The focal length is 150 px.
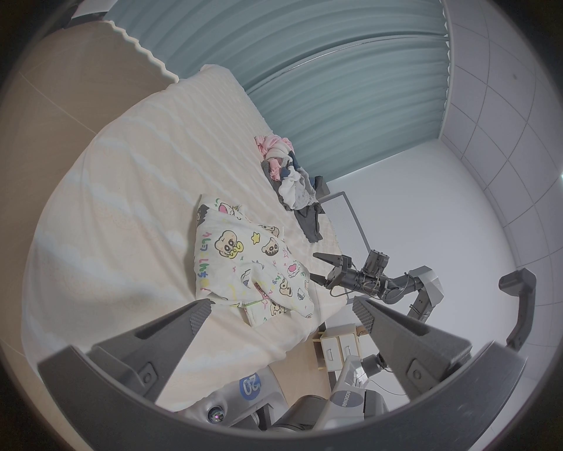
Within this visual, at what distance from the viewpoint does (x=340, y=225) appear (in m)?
1.956

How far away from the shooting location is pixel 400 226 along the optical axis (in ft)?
5.316

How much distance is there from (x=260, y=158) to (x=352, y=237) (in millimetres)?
1628

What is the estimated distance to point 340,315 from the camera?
1.600m

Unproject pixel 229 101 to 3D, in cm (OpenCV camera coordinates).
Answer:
(-23.4, -55.9, 54.3)

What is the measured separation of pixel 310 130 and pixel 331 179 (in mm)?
1001

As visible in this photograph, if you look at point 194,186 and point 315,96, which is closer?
point 194,186

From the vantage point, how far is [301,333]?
0.371 meters

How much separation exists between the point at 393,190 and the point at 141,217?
2455mm

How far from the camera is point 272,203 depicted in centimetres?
54.6

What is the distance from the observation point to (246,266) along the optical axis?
21.7cm

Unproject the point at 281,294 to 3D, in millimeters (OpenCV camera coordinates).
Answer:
(1, 136, 282)

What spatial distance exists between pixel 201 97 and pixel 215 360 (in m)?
0.616

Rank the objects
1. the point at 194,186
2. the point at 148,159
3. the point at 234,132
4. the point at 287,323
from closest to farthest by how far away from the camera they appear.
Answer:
1. the point at 148,159
2. the point at 194,186
3. the point at 287,323
4. the point at 234,132

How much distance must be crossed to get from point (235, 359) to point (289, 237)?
0.437 meters

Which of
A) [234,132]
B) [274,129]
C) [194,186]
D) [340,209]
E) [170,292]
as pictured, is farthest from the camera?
[340,209]

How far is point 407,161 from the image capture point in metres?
1.823

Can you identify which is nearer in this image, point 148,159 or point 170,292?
point 170,292

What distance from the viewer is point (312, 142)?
1.675 m

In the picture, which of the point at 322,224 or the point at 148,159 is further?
the point at 322,224

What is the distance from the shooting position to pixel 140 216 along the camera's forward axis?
0.136 meters

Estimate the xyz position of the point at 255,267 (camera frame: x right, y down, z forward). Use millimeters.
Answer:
(-41, 66, 234)

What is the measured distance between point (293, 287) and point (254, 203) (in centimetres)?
24.4
